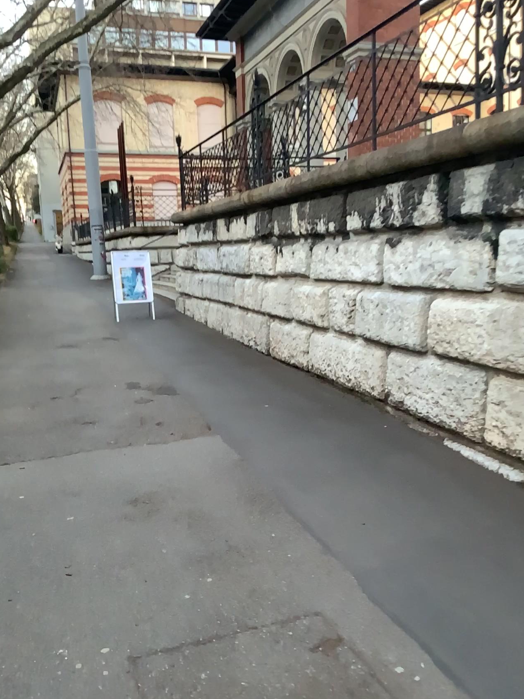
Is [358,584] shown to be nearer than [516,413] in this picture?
Yes

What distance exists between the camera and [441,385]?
442 centimetres

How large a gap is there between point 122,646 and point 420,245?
10.9 feet

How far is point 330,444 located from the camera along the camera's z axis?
449cm

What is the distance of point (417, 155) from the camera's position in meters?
4.53

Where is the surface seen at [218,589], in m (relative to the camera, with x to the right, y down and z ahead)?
(-0.18, 0.98, 2.71)

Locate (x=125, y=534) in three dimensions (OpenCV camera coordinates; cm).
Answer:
(-66, 89, 321)

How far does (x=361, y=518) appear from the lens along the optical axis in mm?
3323

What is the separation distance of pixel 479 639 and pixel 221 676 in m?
0.90

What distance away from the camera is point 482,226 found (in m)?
4.03

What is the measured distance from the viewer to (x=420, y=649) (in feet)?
7.46

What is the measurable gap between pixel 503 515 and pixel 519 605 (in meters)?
0.84

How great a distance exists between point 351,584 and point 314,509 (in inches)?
29.5

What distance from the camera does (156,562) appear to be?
2937 mm

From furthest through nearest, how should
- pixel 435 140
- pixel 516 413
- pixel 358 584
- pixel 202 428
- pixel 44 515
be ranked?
pixel 202 428 → pixel 435 140 → pixel 516 413 → pixel 44 515 → pixel 358 584

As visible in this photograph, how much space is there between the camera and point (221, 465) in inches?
163

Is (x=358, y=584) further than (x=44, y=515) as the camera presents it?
No

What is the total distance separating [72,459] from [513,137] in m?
3.28

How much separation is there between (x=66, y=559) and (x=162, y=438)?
1754mm

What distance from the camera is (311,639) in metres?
2.36

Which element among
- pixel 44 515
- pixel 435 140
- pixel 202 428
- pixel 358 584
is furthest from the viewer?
pixel 202 428

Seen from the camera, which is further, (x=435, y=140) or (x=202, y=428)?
(x=202, y=428)

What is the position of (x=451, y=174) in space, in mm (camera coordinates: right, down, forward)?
(1245, -1153, 4308)
